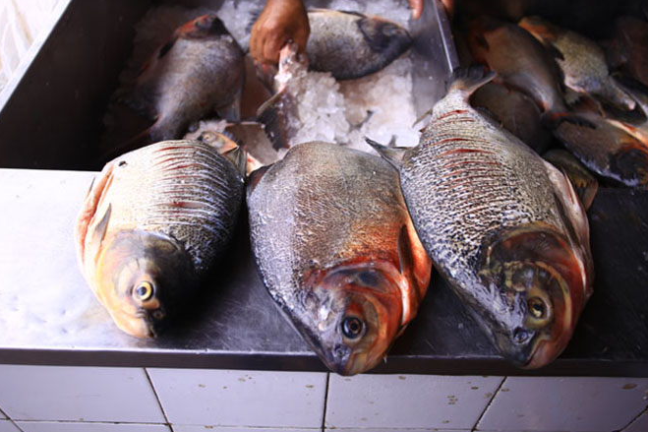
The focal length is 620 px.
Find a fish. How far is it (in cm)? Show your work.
Position in the image: (498, 225)
Edge pixels: (436, 104), (559, 352)
Span in pixels = √((559 − 436)² + (352 − 104)²) = 277 px
True span ≈ 31.0 cm
Distance from the camera = focal length × true span / span in pixels = 620 × 31.0 / 277 = 69.4 cm
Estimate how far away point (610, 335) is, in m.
0.719
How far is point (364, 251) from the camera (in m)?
0.672
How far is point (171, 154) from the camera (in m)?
0.779
